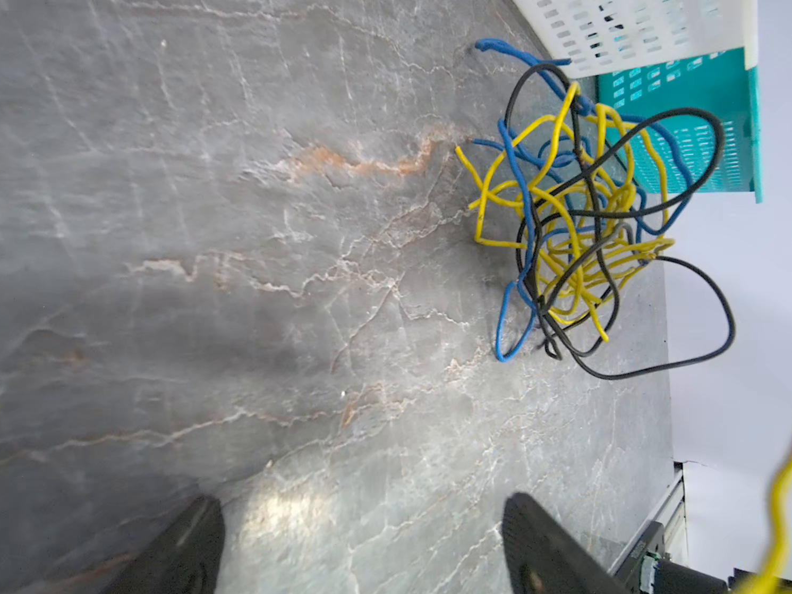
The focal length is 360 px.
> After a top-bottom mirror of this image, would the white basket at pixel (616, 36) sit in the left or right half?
right
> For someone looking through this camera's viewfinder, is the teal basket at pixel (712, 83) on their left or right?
right
